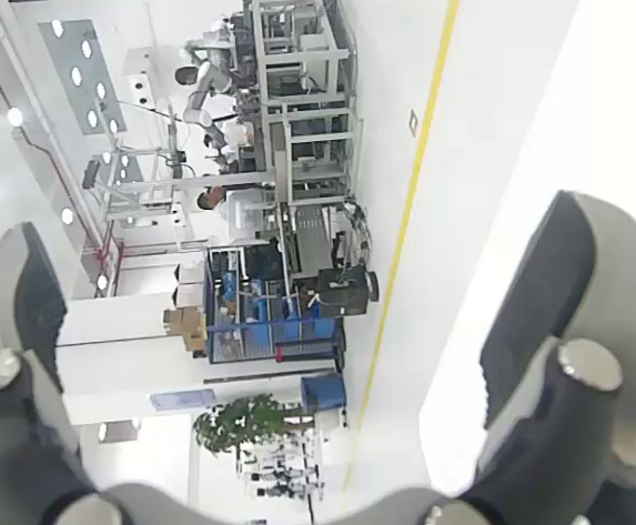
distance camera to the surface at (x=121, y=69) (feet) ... 21.3
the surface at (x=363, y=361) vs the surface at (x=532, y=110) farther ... surface at (x=363, y=361)
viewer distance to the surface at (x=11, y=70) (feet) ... 19.2
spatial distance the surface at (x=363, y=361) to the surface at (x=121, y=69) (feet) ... 16.7
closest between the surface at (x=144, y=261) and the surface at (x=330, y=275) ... surface at (x=330, y=275)
